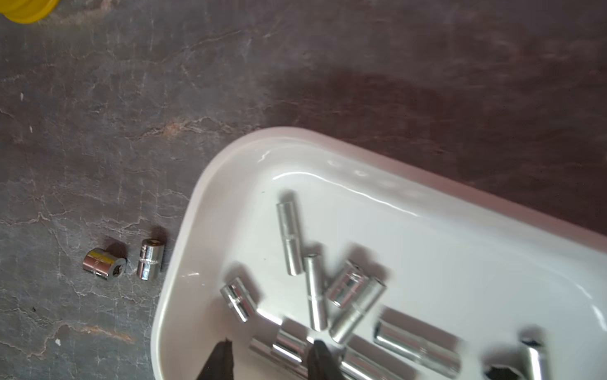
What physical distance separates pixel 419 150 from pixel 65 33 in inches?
11.94

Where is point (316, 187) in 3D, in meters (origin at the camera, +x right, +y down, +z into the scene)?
(0.007, -0.002, 0.194)

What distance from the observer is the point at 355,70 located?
0.634ft

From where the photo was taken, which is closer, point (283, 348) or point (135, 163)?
point (283, 348)

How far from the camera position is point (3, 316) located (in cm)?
23.7

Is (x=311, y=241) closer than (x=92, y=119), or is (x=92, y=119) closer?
(x=311, y=241)

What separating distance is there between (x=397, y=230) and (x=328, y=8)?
145mm

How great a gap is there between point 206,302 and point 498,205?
179 mm

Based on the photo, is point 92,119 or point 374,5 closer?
point 374,5

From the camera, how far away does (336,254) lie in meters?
0.194

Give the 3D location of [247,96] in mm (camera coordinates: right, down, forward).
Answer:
(-43, -64, 203)

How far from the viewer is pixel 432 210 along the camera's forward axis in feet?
0.599

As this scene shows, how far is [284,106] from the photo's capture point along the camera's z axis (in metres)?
0.199

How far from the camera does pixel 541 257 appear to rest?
0.174 metres

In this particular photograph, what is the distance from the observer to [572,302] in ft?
0.574

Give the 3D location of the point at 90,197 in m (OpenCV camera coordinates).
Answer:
(-0.189, 0.006, 0.222)

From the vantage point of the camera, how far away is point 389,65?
0.624 ft

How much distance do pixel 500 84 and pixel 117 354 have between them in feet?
1.117

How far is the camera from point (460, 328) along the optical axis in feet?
0.606

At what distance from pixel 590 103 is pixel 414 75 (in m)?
0.091

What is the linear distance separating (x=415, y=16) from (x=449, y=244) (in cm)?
13.3
